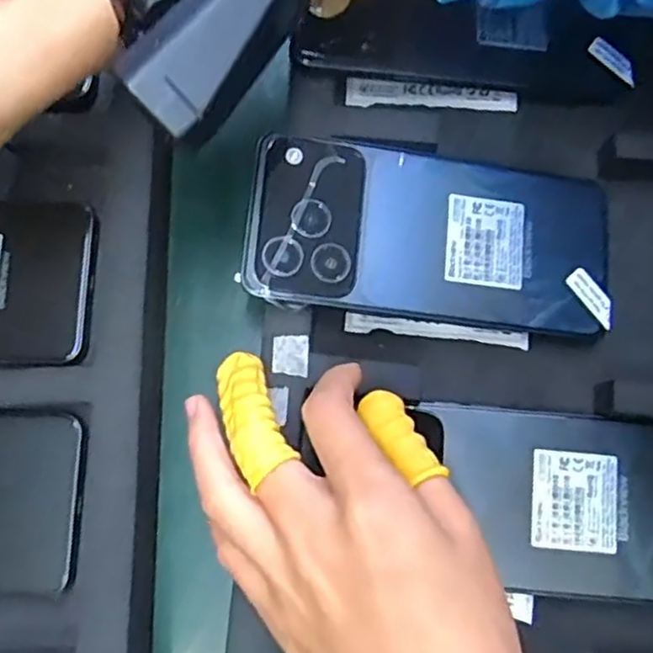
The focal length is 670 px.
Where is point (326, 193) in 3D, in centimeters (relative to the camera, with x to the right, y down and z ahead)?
(0.0, -5.7, 28.8)

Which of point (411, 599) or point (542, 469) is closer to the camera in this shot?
point (411, 599)

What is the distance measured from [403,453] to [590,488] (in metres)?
0.105

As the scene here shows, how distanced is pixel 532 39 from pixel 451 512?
23.1 centimetres

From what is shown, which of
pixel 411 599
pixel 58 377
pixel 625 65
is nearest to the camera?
pixel 411 599

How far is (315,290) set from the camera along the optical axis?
11.01 inches

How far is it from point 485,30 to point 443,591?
252 millimetres

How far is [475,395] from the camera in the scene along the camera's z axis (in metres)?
0.298

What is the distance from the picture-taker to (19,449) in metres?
0.288

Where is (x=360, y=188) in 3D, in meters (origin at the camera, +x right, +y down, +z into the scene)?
(0.015, -0.061, 0.293)

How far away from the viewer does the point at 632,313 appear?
30.0 cm

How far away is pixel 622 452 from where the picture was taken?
0.286 metres

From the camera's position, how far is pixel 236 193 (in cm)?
31.9

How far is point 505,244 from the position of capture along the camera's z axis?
0.299 metres

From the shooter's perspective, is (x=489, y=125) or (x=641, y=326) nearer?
(x=641, y=326)

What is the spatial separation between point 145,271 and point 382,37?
0.508 ft

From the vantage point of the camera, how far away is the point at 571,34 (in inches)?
12.56

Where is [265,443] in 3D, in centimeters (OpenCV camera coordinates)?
(-2.1, 4.0, 22.6)

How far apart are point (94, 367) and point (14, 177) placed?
0.108m

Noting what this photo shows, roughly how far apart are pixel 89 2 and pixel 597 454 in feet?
0.861

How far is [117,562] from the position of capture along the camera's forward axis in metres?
0.267

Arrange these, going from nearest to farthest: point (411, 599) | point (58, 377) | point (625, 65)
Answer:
point (411, 599) → point (58, 377) → point (625, 65)

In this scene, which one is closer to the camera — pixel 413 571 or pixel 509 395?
pixel 413 571
